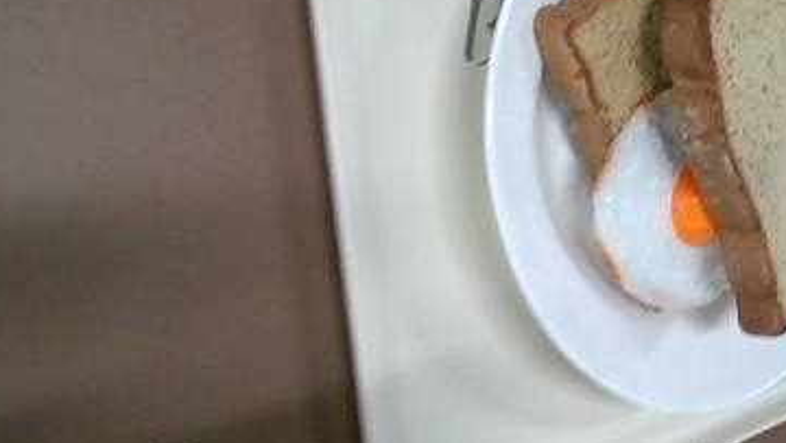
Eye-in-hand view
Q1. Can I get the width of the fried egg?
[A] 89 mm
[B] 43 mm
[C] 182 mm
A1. B

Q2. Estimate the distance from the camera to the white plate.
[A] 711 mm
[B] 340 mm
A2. B

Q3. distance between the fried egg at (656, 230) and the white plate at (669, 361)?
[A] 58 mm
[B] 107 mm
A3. A

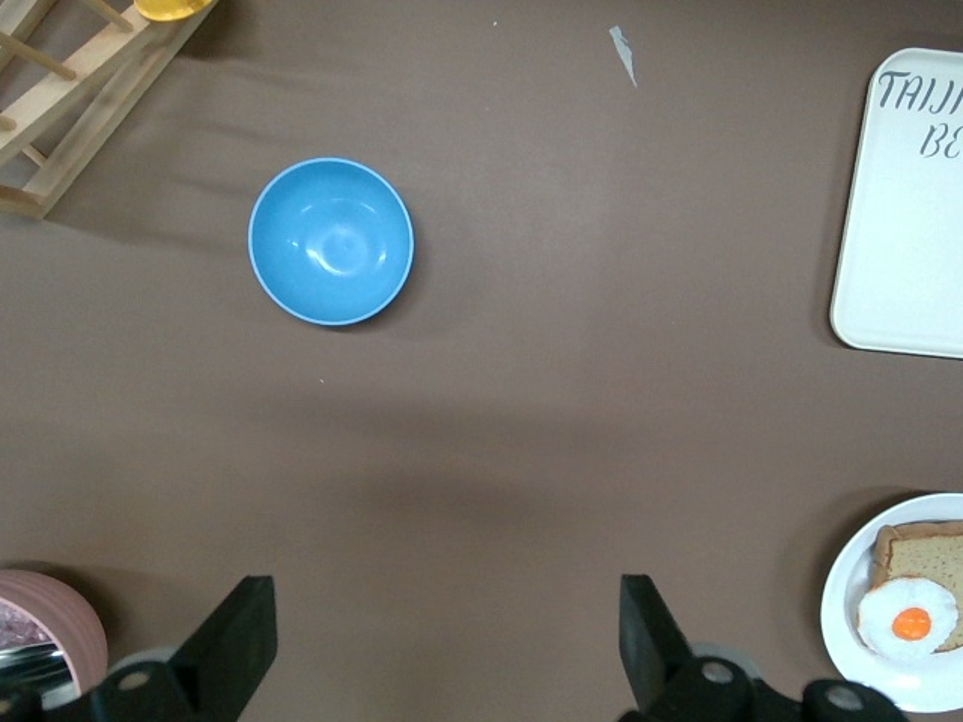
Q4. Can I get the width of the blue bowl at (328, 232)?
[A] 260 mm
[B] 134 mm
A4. B

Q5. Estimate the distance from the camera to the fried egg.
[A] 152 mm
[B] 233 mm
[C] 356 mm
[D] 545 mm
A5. D

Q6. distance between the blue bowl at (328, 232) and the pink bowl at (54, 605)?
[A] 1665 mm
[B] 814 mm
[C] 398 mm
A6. C

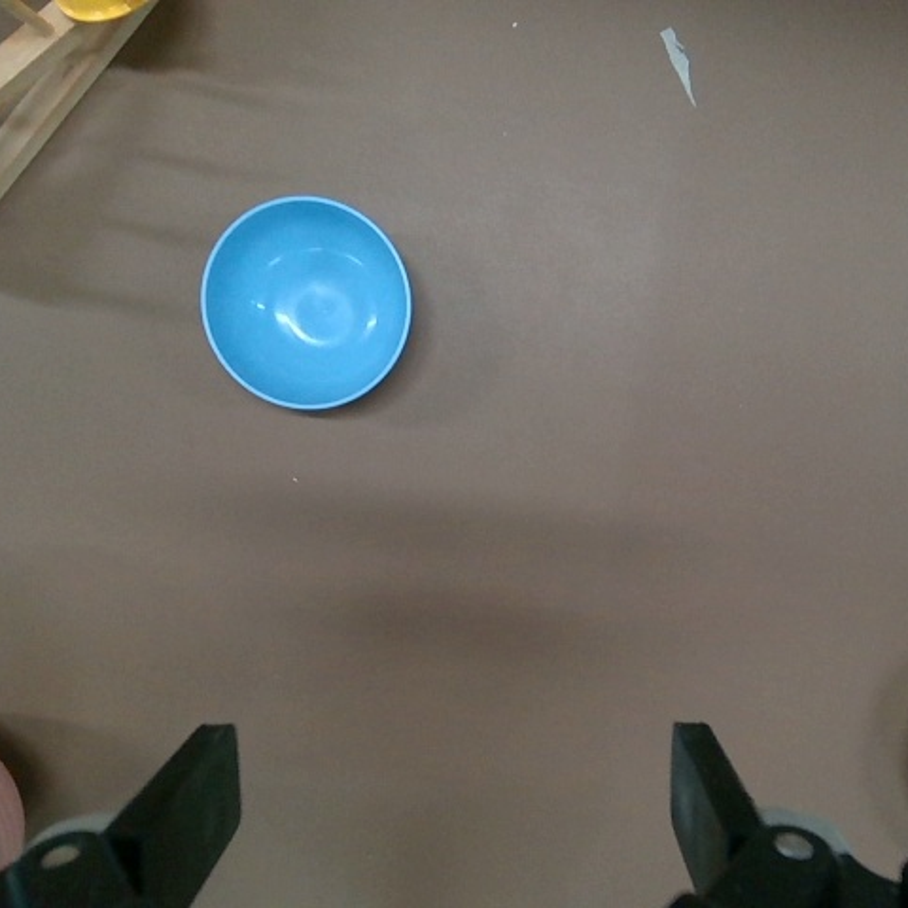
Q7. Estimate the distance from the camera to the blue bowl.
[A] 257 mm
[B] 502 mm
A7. B

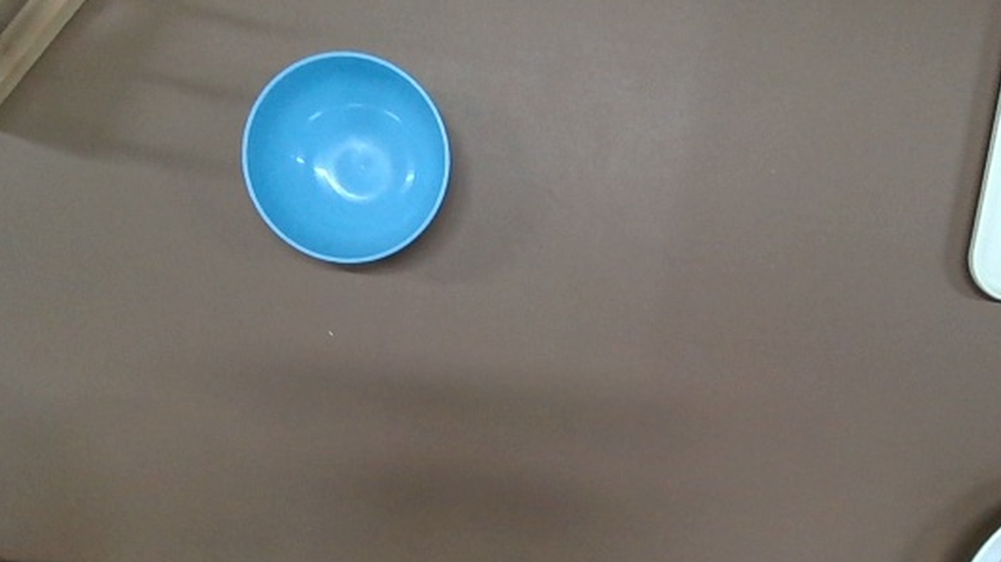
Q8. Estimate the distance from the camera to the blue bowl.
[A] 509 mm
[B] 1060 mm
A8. A

